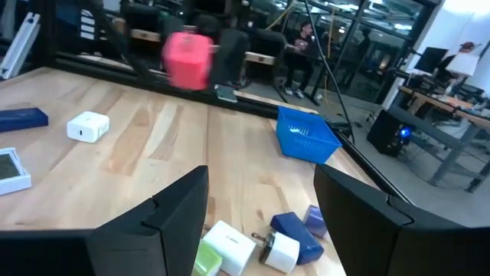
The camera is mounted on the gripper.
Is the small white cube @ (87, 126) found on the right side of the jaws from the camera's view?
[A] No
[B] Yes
[A]
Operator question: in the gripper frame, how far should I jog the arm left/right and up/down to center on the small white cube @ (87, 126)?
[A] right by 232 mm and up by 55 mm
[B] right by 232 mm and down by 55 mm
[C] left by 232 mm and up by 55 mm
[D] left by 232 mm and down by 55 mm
[D]
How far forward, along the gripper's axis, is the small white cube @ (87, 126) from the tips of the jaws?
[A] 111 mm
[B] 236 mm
[B]
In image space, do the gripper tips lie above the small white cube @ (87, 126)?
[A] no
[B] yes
[A]
